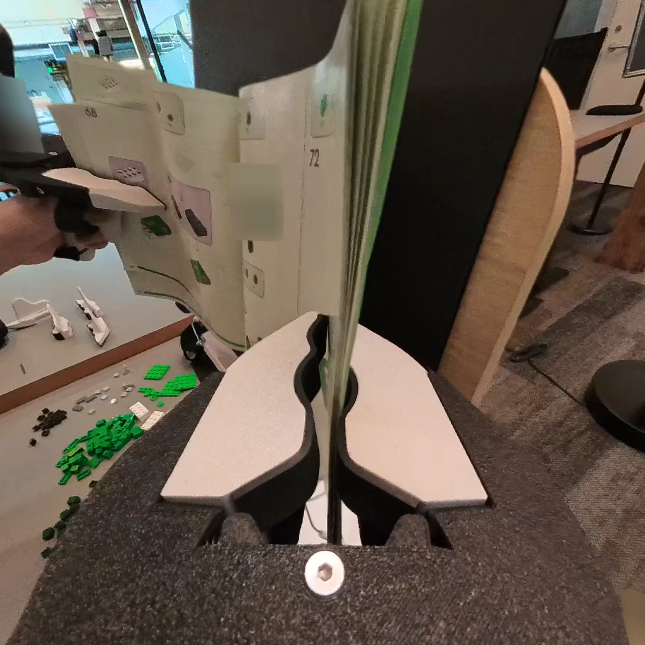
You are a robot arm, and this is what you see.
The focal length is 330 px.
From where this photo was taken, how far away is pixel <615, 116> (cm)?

Around 140.7 centimeters.

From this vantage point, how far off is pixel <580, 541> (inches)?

Around 2.1 inches.

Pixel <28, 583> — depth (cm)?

Around 33.1 centimeters.

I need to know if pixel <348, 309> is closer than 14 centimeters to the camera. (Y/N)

Y.

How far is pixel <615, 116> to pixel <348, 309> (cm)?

Around 197.4 centimeters.

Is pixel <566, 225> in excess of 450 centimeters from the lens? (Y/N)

N.

